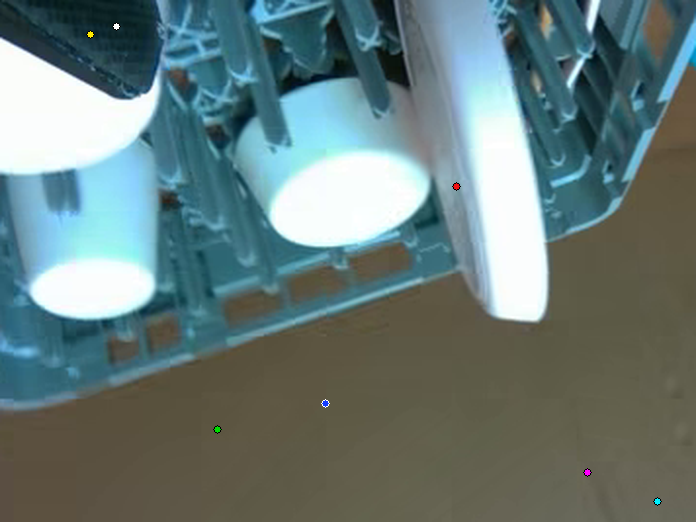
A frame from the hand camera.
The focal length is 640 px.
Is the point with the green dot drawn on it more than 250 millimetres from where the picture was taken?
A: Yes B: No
A
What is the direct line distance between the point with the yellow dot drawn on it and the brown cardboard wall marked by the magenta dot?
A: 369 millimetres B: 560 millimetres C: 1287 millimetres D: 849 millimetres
B
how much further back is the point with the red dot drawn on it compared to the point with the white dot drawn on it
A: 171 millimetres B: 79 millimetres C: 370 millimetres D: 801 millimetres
A
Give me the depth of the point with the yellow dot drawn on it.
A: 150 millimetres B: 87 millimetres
B
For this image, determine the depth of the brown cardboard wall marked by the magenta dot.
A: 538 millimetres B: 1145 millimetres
A
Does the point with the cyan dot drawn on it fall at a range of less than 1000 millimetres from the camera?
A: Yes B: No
A
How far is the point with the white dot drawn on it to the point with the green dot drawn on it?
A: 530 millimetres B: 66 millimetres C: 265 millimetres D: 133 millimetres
A
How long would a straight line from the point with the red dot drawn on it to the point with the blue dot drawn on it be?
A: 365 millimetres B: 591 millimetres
A
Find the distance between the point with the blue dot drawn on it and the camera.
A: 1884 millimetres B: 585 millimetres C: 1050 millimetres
B
